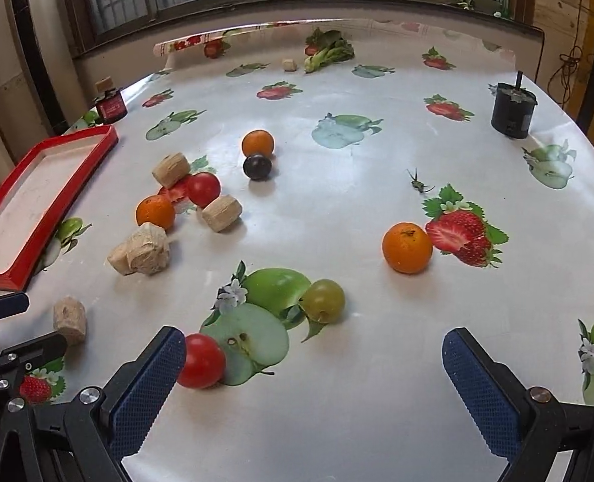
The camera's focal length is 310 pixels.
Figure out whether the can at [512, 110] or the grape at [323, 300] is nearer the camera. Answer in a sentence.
Looking at the grape at [323, 300] and the can at [512, 110], the camera sits closer to the grape.

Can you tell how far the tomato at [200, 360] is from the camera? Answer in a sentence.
Looking through the camera, the tomato at [200, 360] is about 15.5 centimeters away.

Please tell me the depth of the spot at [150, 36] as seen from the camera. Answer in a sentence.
The spot at [150, 36] appears at a camera distance of 135.8 centimeters.

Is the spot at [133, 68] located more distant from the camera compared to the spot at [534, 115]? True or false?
true

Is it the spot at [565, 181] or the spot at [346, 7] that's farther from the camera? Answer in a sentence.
Comparing how far the spot at [565, 181] and the spot at [346, 7] are from the camera, the farther is the spot at [346, 7].

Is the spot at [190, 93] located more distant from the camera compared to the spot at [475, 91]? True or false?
true

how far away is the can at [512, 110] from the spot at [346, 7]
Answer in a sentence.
In the real scene, the spot at [346, 7] and the can at [512, 110] are separated by 114.8 centimeters, point to point.

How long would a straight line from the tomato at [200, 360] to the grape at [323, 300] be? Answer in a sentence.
Measured in 3D, the distance from the tomato at [200, 360] to the grape at [323, 300] is 7.9 centimeters.

